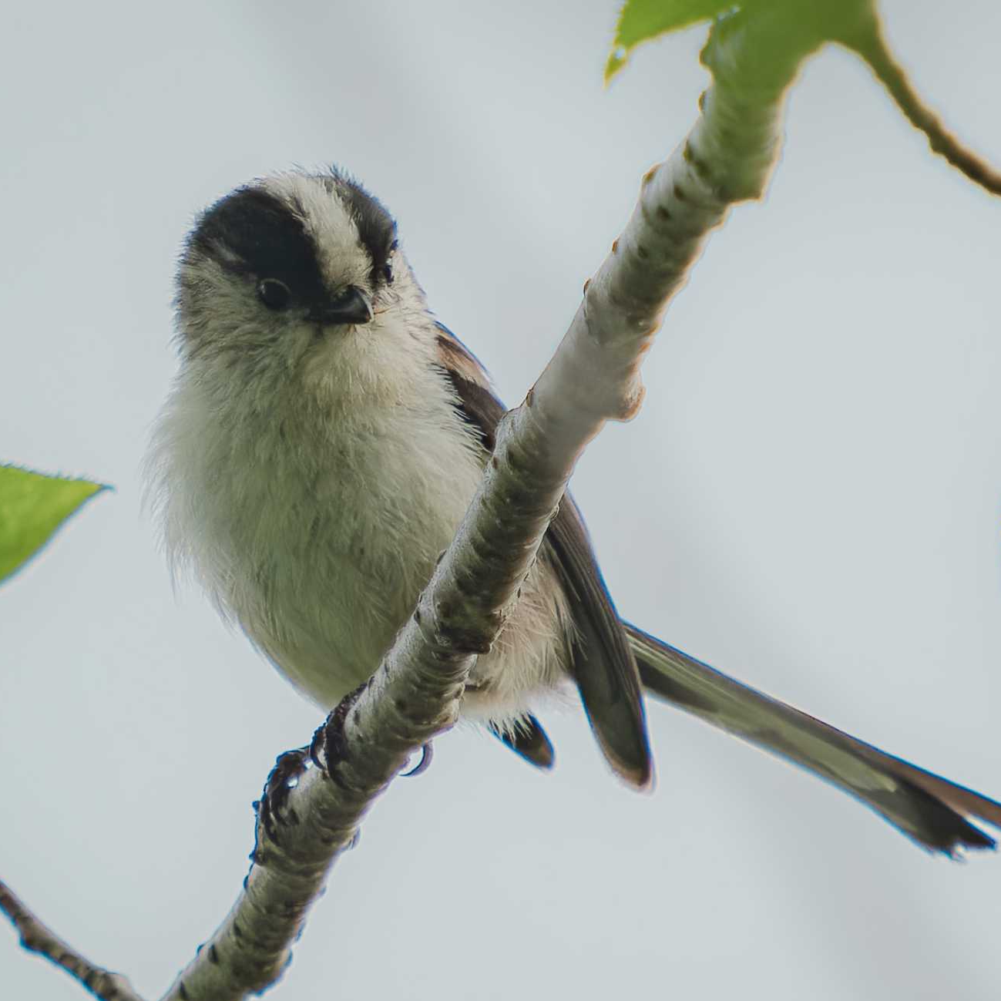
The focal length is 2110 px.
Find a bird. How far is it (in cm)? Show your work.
Location: (387, 489)
Opposite edges: (178, 313), (955, 855)
Size in pixels = √((955 - 178)² + (855 - 313)²) = 947 px
Real size ≈ 9.8 cm
Depth = focal length · real size / size in pixels = 2110 · 9.8 / 947 = 21.8 cm
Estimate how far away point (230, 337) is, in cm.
22.2
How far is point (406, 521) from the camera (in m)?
0.211
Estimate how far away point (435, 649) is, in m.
0.170
